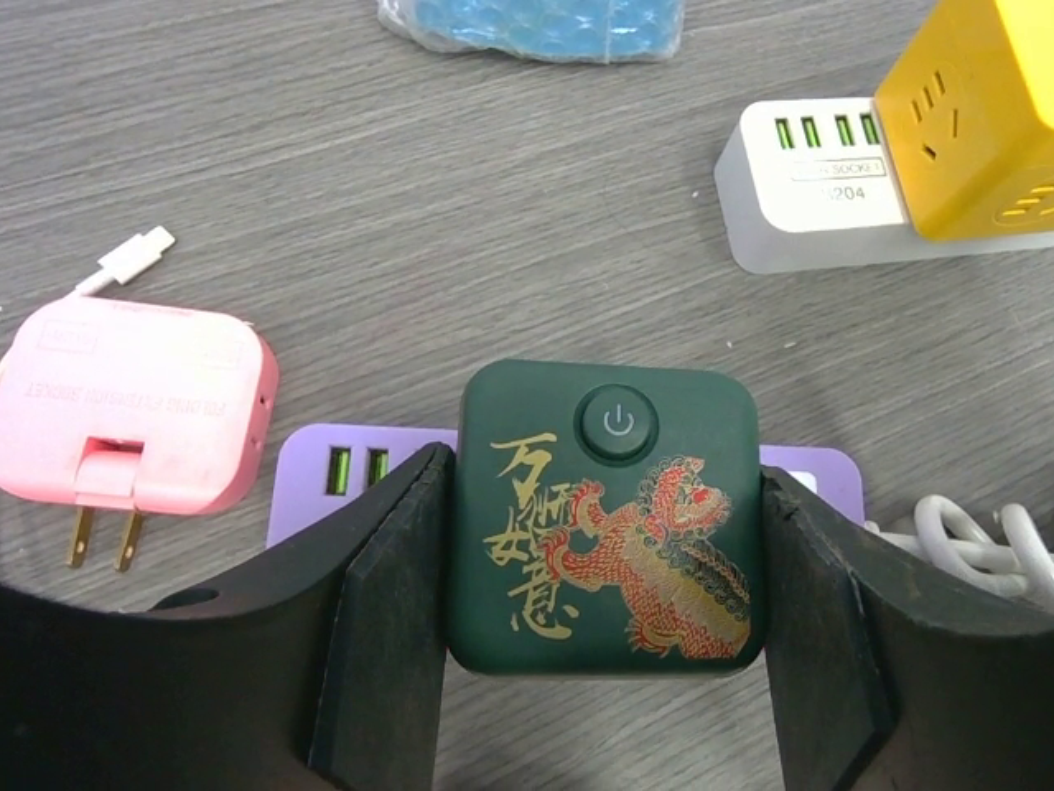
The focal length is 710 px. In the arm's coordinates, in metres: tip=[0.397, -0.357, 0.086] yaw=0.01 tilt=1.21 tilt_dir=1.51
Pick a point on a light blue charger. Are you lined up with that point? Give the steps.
Light blue charger: pixel (564, 42)
Where the gripper would land, going straight down: (614, 484)
Error right in the image ≈ -0.010 m
Error up in the image ≈ 0.168 m
Image right, in the arm's axes = (cos(yaw), sin(yaw)) = (cos(0.01), sin(0.01)) = (1.000, 0.010)
Image up, in the arm's axes = (-sin(yaw), cos(yaw)) = (-0.010, 1.000)
Move = error right × image right + error up × image up = -0.010 × (1.000, 0.010) + 0.168 × (-0.010, 1.000) = (-0.012, 0.168) m
Goal = tip + move = (0.397, -0.357) + (-0.012, 0.168) = (0.385, -0.189) m
Length of the move = √((-0.012)² + 0.168²) = 0.168 m
Lined up (within 0.02 m)? 0.168 ≥ 0.02, so no
